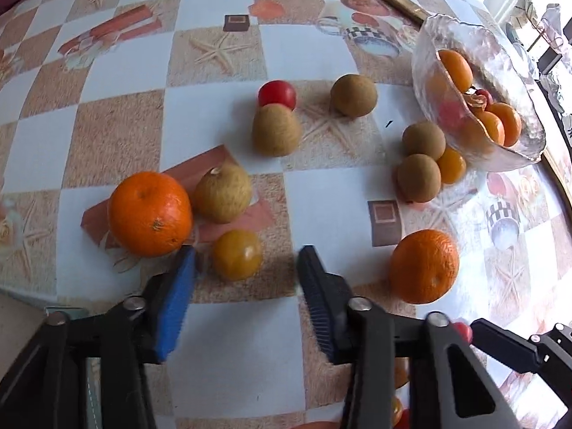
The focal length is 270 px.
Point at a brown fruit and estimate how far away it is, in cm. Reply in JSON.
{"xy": [223, 193], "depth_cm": 11.3}
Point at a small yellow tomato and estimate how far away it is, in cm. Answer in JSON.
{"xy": [237, 254], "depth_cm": 10.9}
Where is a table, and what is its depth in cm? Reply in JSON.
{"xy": [104, 128], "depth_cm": 15.1}
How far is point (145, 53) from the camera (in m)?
0.173
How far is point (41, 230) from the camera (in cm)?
12.7
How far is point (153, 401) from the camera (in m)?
0.098
